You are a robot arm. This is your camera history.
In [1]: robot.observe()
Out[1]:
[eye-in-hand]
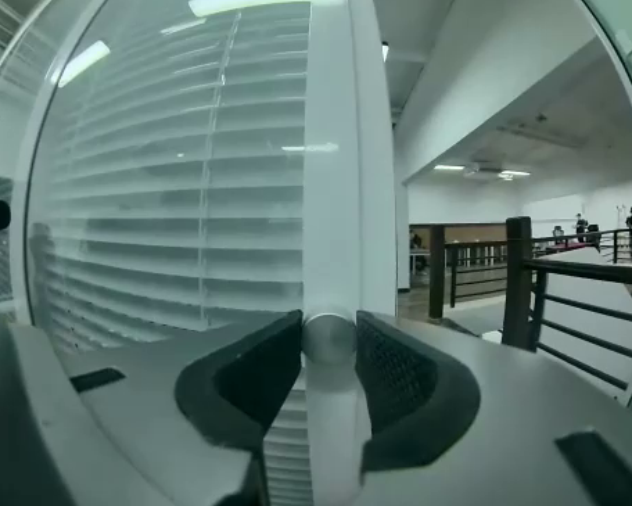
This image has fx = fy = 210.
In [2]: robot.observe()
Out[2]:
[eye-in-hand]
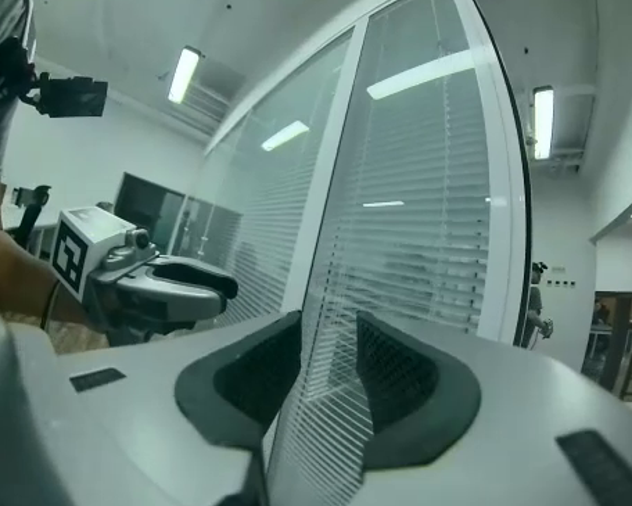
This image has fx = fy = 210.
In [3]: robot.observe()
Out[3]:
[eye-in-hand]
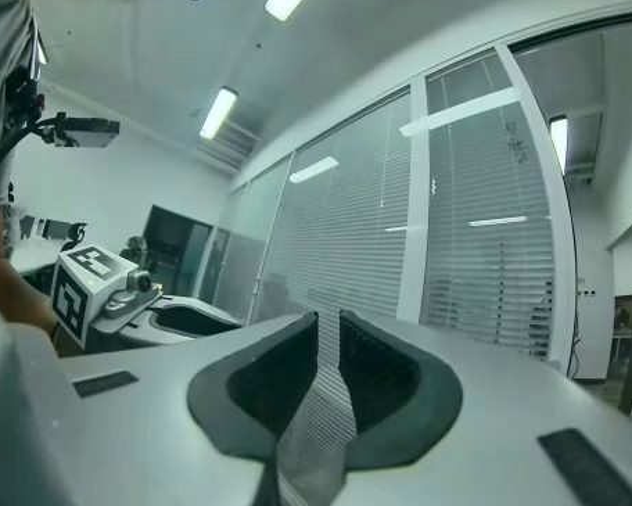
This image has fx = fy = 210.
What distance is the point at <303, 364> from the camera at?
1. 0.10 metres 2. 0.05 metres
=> 1. 0.10 metres
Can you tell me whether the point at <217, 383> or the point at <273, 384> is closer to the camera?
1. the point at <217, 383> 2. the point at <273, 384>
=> 1. the point at <217, 383>
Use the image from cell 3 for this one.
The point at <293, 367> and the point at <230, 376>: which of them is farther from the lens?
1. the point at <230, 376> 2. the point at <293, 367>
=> 2. the point at <293, 367>
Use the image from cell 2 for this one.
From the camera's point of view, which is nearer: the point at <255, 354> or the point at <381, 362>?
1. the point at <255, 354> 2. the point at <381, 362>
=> 1. the point at <255, 354>
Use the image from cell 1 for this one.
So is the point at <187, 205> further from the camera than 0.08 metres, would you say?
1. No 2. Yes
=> 2. Yes
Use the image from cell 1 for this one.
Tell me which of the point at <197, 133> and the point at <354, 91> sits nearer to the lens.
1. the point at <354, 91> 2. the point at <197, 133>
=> 1. the point at <354, 91>
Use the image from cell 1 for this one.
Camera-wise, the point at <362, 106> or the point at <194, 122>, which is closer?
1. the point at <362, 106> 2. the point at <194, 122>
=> 1. the point at <362, 106>
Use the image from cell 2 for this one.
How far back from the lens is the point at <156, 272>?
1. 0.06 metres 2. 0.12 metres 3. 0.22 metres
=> 3. 0.22 metres
